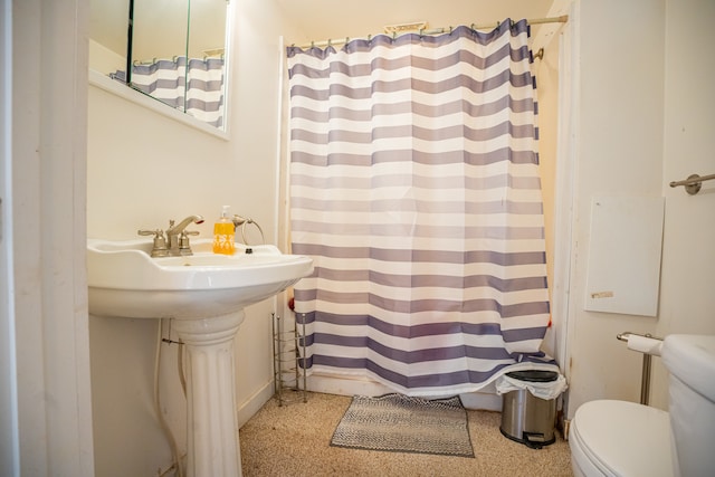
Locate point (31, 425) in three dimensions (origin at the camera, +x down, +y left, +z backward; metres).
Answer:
(0.20, 0.35, -0.32)

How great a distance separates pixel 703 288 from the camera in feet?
3.58

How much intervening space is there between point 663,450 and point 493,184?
1.04 m

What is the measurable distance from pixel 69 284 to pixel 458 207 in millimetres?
1361

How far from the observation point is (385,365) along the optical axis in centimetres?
149

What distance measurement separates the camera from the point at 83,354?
376 millimetres

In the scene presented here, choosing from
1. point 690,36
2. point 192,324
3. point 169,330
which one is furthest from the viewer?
point 690,36

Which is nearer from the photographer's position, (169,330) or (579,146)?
(169,330)

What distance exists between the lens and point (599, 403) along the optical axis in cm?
89

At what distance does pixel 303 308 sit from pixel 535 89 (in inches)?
62.0

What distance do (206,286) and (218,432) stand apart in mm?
515

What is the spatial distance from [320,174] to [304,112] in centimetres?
34

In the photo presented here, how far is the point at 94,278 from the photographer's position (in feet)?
2.03

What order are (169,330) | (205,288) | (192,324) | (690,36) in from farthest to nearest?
(690,36), (169,330), (192,324), (205,288)

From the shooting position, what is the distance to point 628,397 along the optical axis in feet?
4.24

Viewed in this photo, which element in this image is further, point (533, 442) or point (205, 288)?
point (533, 442)

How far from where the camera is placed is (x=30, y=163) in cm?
32

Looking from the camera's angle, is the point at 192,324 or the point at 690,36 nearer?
the point at 192,324

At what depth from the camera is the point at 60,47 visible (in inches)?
13.7

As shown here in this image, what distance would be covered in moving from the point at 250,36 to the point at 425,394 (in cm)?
191

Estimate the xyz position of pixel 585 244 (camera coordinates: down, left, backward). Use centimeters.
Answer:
(2, -101, -131)

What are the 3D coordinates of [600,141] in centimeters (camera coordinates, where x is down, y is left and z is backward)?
(-42, -106, -129)

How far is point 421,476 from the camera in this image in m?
1.11
